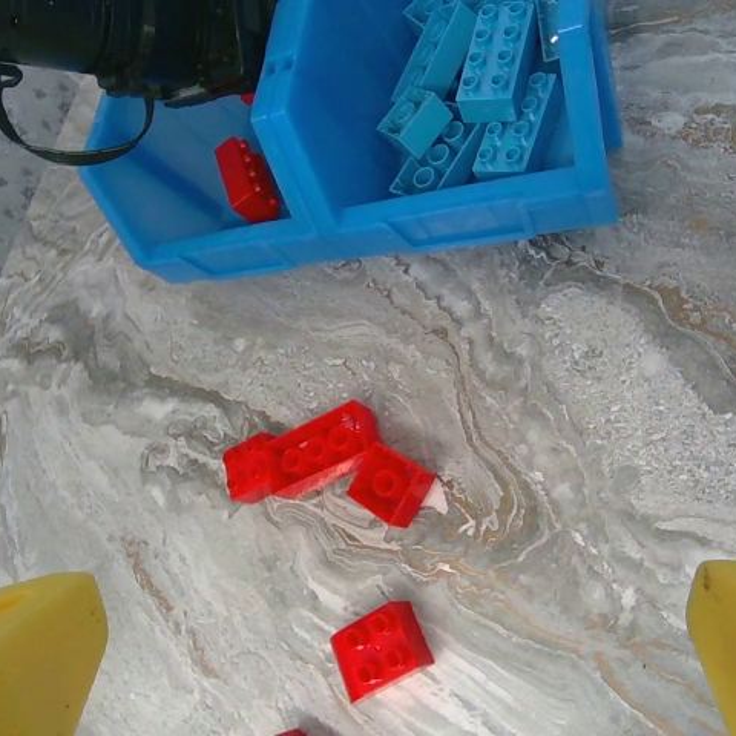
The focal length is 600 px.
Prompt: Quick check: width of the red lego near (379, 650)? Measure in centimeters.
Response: 4.3 centimeters

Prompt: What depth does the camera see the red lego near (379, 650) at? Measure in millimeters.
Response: Around 280 millimeters.

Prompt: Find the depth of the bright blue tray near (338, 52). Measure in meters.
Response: Close to 0.330 meters.

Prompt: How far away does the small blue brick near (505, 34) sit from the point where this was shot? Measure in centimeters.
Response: About 32.5 centimeters.

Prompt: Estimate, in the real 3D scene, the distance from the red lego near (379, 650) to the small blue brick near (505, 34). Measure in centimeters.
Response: Roughly 32.6 centimeters.

